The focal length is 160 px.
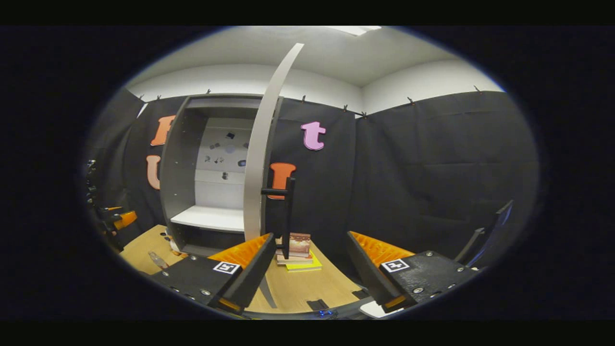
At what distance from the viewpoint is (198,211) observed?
64.1 cm

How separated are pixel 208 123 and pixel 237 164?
0.351m

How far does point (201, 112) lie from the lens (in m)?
0.583

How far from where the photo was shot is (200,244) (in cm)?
60.5

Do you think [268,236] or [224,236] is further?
[224,236]

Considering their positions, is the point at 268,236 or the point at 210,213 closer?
the point at 268,236

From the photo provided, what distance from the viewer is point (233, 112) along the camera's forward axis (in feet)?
2.102

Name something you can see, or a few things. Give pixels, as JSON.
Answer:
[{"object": "door", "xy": [262, 158]}, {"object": "bottle", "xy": [157, 259]}]

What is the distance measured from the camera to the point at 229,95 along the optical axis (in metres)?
0.535

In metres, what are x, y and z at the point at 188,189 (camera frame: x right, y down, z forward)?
(-0.634, 0.073, 0.623)

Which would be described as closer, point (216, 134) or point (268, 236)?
point (268, 236)

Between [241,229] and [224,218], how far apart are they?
0.501ft

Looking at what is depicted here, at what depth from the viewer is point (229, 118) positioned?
2.590ft

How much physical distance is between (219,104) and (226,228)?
0.613m

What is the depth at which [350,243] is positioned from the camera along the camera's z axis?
120mm

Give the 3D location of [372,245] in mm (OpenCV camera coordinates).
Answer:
(51, 62, 102)

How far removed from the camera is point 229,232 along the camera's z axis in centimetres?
84.2

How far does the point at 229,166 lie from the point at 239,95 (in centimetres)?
45.1
